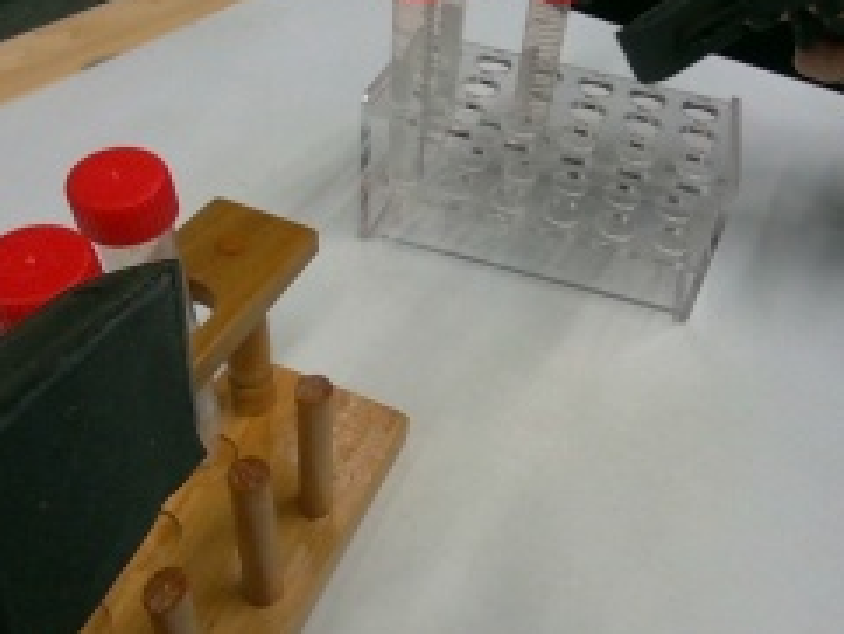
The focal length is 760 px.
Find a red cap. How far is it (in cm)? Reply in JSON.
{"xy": [117, 183], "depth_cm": 15.7}
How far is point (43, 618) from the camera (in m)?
0.063
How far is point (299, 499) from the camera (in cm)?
23.0
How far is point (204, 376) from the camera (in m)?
0.187
